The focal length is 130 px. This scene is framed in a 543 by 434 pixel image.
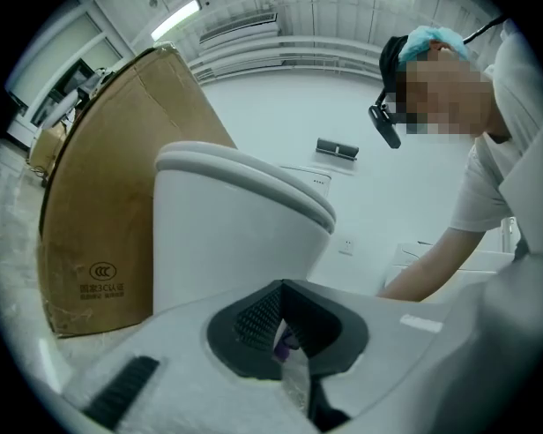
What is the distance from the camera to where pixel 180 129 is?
0.257 m

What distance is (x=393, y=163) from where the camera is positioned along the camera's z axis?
0.738m

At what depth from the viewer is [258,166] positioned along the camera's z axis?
0.108m

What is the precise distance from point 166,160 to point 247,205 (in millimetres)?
115

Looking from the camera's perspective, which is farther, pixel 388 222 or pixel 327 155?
pixel 327 155

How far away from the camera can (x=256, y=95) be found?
4.038 feet

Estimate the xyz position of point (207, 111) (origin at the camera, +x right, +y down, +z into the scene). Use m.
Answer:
(-0.188, -0.301, 0.303)

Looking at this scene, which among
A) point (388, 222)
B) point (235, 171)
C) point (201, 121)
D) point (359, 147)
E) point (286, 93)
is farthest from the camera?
point (286, 93)

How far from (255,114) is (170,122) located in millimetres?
1216

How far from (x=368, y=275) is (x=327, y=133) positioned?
1.059 metres

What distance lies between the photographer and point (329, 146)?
81.6 cm

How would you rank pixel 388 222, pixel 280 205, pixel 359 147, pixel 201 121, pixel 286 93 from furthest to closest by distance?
pixel 286 93 > pixel 359 147 > pixel 388 222 > pixel 201 121 > pixel 280 205

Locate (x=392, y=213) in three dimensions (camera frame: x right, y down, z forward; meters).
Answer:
(0.785, -0.017, 0.675)

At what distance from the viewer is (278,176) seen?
0.391ft

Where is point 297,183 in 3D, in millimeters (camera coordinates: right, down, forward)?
(25, -32, 123)

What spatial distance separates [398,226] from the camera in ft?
2.126

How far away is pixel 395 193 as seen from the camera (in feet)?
2.282

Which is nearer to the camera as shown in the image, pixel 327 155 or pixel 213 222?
pixel 213 222

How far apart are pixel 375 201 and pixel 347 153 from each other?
38.6 cm

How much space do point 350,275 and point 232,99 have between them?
2161mm

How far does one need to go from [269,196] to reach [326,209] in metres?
0.071

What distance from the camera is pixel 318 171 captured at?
568mm

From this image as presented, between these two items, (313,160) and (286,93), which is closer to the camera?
(313,160)
